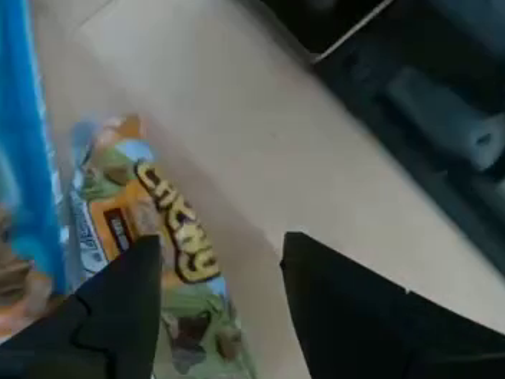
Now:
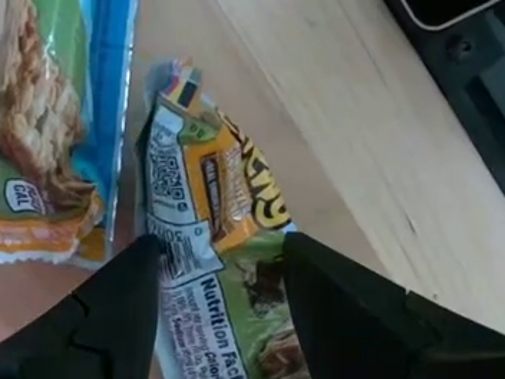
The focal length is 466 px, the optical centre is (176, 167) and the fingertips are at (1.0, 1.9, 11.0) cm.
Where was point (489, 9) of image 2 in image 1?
[360, 33]
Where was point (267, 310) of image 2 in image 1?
[189, 367]
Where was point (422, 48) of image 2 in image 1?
[322, 74]
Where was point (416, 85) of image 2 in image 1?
[324, 111]
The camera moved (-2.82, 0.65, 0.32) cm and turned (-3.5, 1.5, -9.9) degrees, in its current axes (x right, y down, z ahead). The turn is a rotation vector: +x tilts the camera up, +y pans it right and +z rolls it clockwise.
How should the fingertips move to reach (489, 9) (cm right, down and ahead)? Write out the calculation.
Match in image 1: (360, 33)
Lens distortion: small
With the camera's turn undone = (360, 33) rotated by (3.5, -1.5, 9.9) degrees = (372, 36)
Shift in x = 372 - 489 = -117 px
Pixels from centre = 372 - 176 = 196 px
Depth = (focal length * move right - pixels from centre * move ahead) / shift = (466 * (-2.82) - 196 * 0.32) / (-117) = (-1314.12 - 62.72) / (-117) = -1376.84 / (-117) = 11.8 cm
Right of the camera = (x - centre x) * depth / focal length = (489 - 176) * 11.8 / 466 = 7.9 cm
Down from the camera = (y - centre y) * depth / focal length = (9 - 167) * 11.8 / 466 = -4.0 cm
From the fingertips = (right, down, depth) - fingertips = (7.9, -4.0, 11.8) - (1.0, 1.9, 11.0) = (6.9, -5.9, 0.8) cm
Between the fingers? no
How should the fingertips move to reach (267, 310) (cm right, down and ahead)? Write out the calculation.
Match in image 1: (189, 367)
Lens distortion: small
With the camera's turn undone = (189, 367) rotated by (3.5, -1.5, 9.9) degrees = (145, 333)
Shift in x = 145 - 267 = -122 px
Pixels from centre = 145 - 176 = -31 px
Depth = (focal length * move right - pixels from centre * move ahead) / shift = (466 * (-2.82) - (-31) * 0.32) / (-122) = (-1314.12 - (-9.92)) / (-122) = -1304.2 / (-122) = 10.7 cm
Right of the camera = (x - centre x) * depth / focal length = (267 - 176) * 10.7 / 466 = 2.1 cm
Down from the camera = (y - centre y) * depth / focal length = (310 - 167) * 10.7 / 466 = 3.3 cm
From the fingertips = (right, down, depth) - fingertips = (2.1, 3.3, 10.7) - (1.0, 1.9, 11.0) = (1.1, 1.4, -0.3) cm
Between the fingers? maybe
